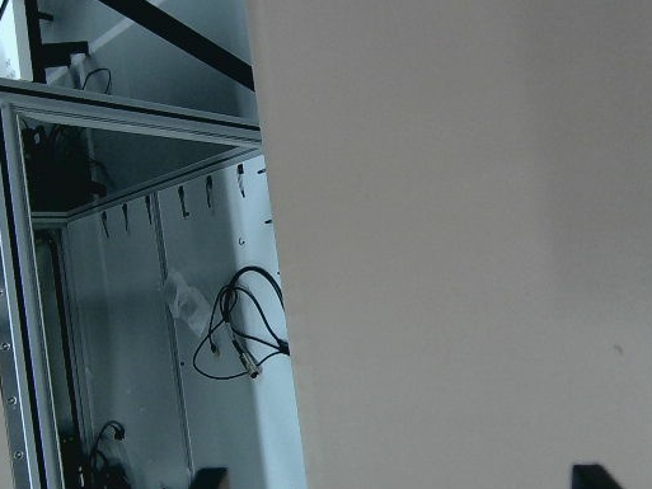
Query: How far back from the lens is the surface at (308, 139)?
A. 42.3 centimeters
B. 12.8 centimeters
C. 7.0 centimeters
D. 23.2 centimeters
Result: A
Query: What's the camera depth reading for the surface at (249, 395)?
A. 221.8 centimeters
B. 400.5 centimeters
C. 122.8 centimeters
D. 723.3 centimeters
Result: C
Query: Looking at this photo, what's the depth of the surface at (458, 24)?
A. 75.7 centimeters
B. 164.6 centimeters
C. 34.8 centimeters
Result: C
Query: Where along the depth axis is the surface at (248, 186), counting from the camera?
A. 30.0 centimeters
B. 77.0 centimeters
C. 48.1 centimeters
D. 123.4 centimeters
Result: D
